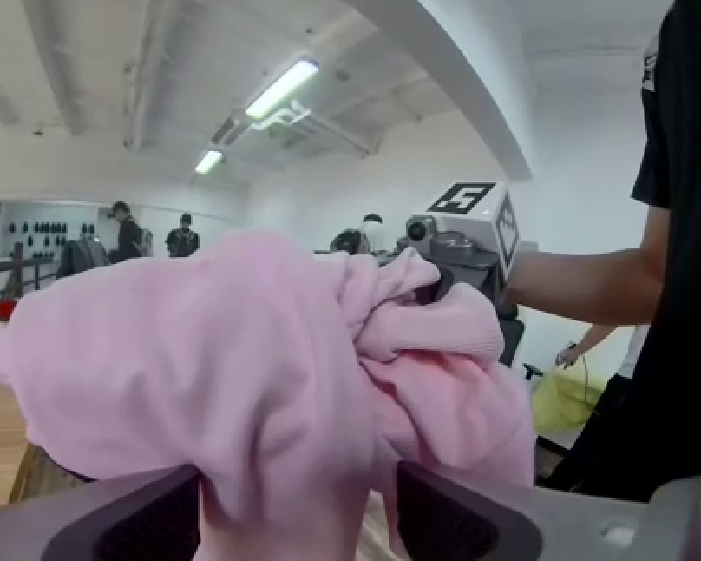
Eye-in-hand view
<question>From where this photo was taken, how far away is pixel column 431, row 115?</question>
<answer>around 2.87 meters</answer>
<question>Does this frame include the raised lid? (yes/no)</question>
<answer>no</answer>
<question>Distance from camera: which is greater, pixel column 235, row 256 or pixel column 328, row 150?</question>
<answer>pixel column 328, row 150</answer>
